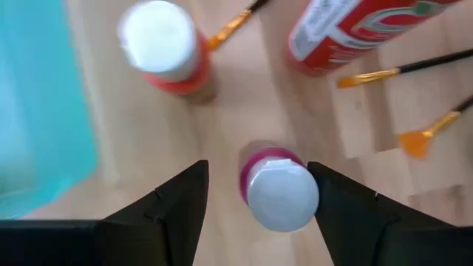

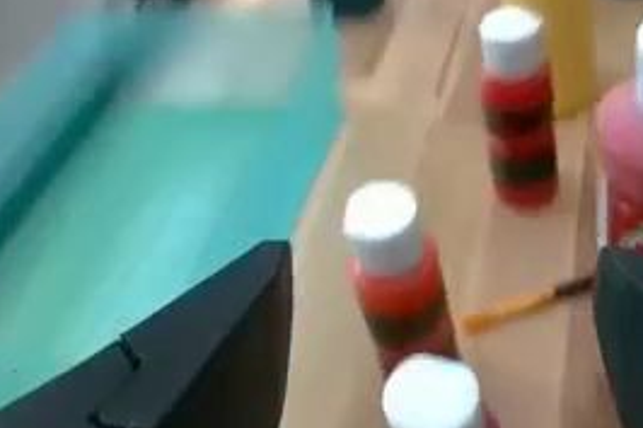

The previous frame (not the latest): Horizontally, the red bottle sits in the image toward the right.
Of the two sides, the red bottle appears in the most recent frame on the right.
